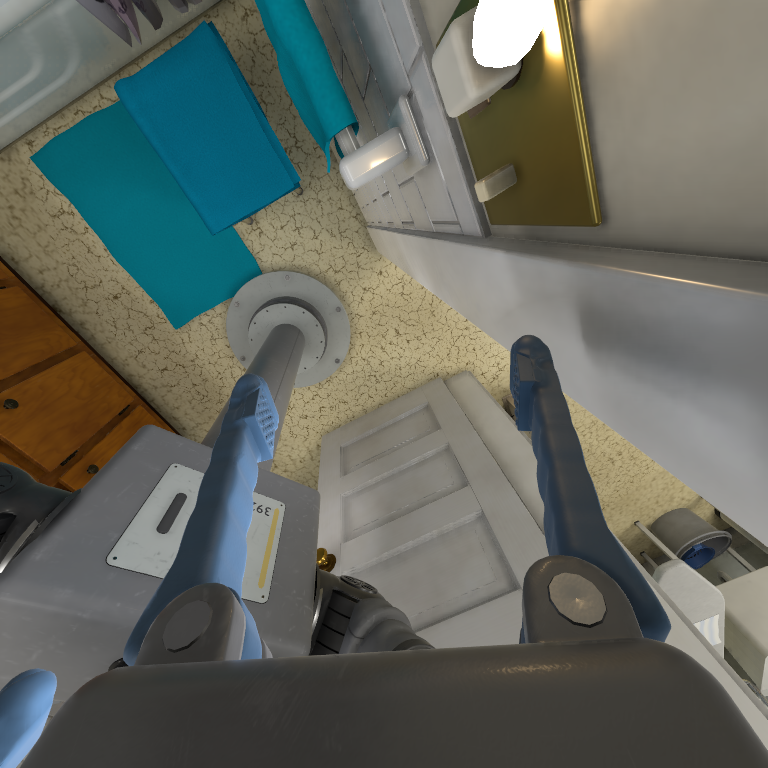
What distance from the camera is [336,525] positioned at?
120.4cm

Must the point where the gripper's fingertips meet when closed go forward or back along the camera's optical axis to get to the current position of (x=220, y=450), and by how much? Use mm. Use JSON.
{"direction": "back", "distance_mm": 52}

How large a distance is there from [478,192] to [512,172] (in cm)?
2.2

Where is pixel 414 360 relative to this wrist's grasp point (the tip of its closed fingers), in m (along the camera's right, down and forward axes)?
(0.151, -0.117, 1.487)

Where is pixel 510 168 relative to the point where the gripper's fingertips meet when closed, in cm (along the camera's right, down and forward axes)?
(6.9, -11.9, 0.9)

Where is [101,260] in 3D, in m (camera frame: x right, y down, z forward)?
(-1.117, -0.488, 1.309)

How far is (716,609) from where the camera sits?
1.35 metres

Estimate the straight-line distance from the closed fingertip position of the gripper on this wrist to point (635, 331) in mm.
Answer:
113

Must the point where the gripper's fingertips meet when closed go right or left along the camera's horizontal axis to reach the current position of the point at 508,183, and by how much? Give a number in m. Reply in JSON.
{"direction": "right", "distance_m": 0.069}

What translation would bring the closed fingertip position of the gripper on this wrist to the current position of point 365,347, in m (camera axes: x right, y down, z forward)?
(-0.092, -0.175, 1.425)

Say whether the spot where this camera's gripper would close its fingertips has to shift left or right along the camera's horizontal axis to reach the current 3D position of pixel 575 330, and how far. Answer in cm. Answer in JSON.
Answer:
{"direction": "right", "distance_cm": 10.6}

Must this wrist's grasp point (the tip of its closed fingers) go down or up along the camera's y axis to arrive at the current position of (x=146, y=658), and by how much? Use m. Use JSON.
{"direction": "down", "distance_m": 0.054}

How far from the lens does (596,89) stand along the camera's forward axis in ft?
0.41

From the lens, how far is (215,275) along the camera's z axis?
137.7cm

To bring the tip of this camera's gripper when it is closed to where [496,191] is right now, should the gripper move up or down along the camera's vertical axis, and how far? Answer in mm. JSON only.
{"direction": "up", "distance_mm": 107}

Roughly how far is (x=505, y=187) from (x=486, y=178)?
0.01 m

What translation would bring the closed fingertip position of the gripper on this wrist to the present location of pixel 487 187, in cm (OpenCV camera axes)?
(5.5, -10.7, 0.6)

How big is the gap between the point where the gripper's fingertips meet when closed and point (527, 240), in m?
0.14

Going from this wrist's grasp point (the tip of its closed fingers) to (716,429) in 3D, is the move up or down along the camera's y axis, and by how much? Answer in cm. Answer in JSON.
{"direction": "down", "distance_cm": 1.9}
